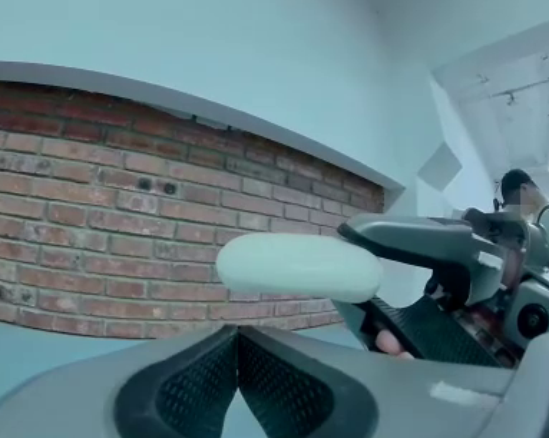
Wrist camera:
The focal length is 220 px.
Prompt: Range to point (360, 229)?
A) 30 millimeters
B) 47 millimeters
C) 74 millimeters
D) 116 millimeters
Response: D) 116 millimeters

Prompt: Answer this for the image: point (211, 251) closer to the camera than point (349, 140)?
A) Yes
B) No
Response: A) Yes

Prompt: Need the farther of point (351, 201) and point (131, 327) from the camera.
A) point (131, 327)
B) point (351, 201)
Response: B) point (351, 201)

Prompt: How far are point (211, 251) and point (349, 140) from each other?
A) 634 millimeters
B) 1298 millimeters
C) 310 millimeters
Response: A) 634 millimeters

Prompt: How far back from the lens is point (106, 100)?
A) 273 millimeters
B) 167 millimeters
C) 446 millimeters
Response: C) 446 millimeters

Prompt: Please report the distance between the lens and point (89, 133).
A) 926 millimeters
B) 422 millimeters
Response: B) 422 millimeters

